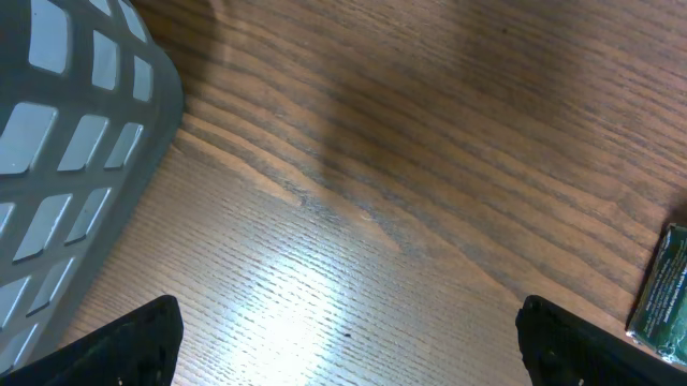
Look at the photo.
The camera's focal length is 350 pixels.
Between the spot at (x=177, y=366) and the spot at (x=496, y=50), the one more in the foreground is the spot at (x=496, y=50).
The distance from the camera to the spot at (x=272, y=213) is 0.200 metres.
The range from the camera to the spot at (x=420, y=91) is 0.189 metres.
The scene depth at the spot at (x=640, y=105) is 0.178 metres.
